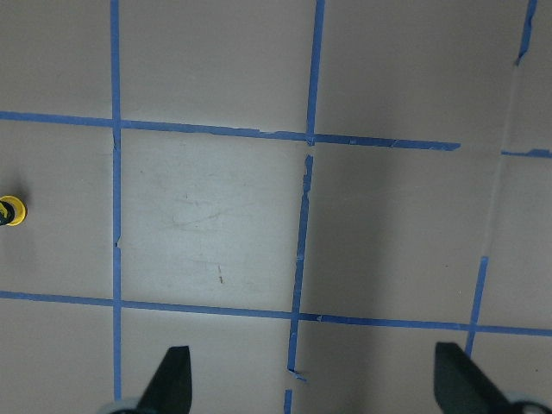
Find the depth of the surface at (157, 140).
49.7 centimetres from the camera.
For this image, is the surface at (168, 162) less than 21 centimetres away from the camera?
No
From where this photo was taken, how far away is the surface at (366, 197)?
It's about 50.8 centimetres away.
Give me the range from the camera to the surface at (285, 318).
Its depth is about 54.3 centimetres.
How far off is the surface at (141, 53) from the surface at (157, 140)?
About 10.3 centimetres, straight-line.
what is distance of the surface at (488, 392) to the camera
It's 11.1 centimetres away.
